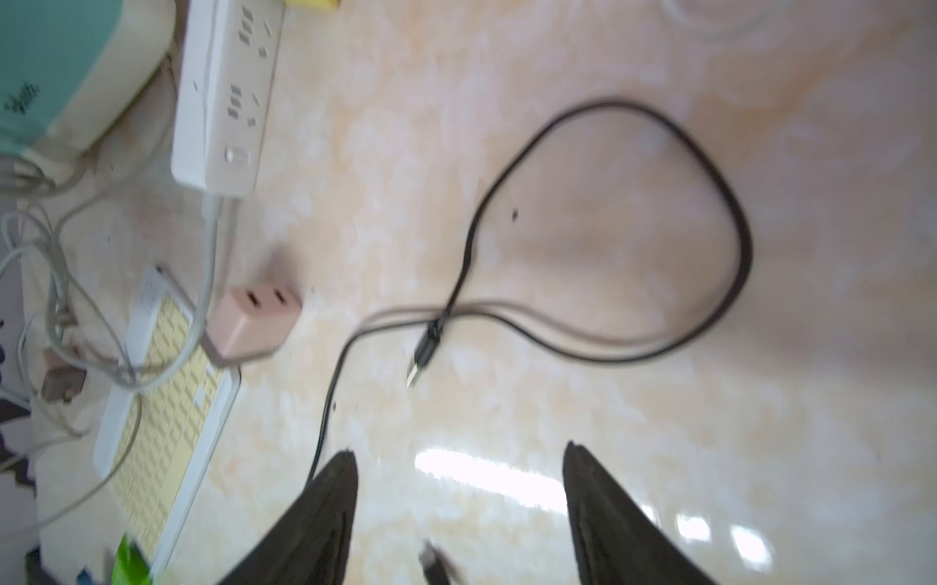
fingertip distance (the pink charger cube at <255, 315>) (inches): 6
